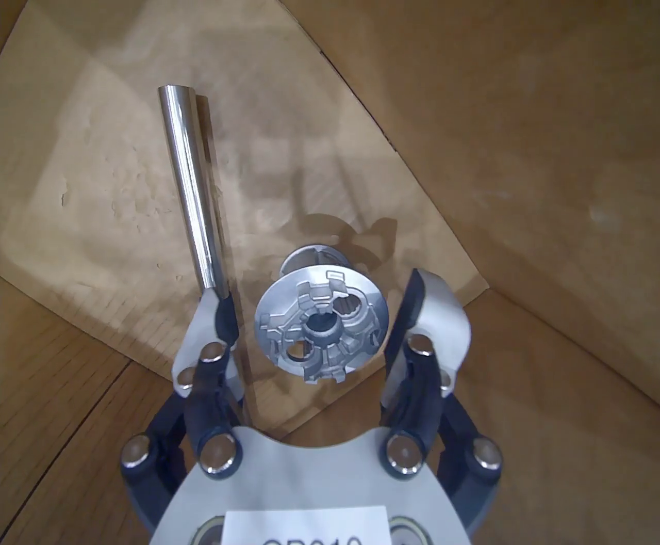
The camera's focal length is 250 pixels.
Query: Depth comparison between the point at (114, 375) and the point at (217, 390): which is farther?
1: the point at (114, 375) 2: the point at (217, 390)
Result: 1
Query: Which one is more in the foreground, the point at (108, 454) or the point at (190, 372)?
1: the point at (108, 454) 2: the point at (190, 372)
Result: 2
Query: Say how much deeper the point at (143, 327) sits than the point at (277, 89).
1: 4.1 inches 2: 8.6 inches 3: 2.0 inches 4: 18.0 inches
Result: 3
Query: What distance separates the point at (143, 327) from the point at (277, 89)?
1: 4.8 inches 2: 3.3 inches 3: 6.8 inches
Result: 3
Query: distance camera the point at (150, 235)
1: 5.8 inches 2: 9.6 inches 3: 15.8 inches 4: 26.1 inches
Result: 1
